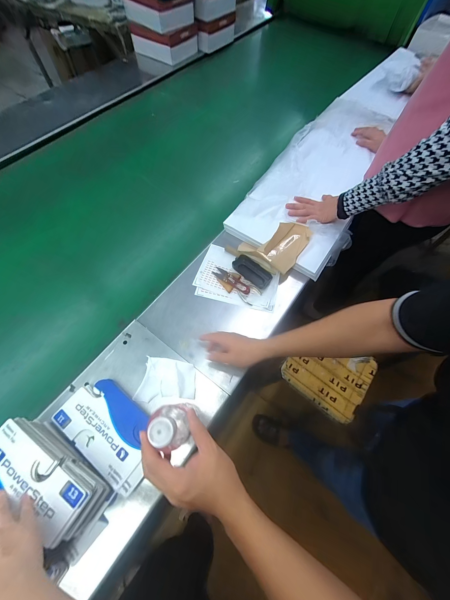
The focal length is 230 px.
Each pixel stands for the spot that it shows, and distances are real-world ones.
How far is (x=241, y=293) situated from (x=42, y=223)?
659mm

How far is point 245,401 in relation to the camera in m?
1.160

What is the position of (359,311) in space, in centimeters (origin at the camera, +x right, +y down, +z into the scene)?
(22.0, 2.0, 37.3)

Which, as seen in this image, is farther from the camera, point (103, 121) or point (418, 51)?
point (418, 51)

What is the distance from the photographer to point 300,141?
0.801 m

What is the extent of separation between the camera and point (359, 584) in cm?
85.2

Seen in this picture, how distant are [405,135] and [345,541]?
140.8 centimetres

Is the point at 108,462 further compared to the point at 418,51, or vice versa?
the point at 418,51

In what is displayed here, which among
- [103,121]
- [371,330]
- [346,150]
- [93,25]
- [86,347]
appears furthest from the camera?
[93,25]

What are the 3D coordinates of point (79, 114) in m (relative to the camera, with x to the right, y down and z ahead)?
(-0.620, -0.789, 0.971)

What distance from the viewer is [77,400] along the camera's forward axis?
1.480 ft

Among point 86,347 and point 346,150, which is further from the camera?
point 346,150

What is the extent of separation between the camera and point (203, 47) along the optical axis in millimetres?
1286

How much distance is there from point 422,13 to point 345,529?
2403 mm

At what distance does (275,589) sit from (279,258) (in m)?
0.564

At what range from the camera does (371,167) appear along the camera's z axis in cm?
66.3

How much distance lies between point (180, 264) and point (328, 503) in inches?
45.33

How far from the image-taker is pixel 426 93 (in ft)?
1.555

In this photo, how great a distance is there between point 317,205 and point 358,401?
0.599m

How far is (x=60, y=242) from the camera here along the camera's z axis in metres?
0.686

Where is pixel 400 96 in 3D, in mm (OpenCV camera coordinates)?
(710, -821, 929)

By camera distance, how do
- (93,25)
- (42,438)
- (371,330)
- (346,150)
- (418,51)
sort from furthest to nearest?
(93,25) → (418,51) → (346,150) → (42,438) → (371,330)

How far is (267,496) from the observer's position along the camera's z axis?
39.38 inches
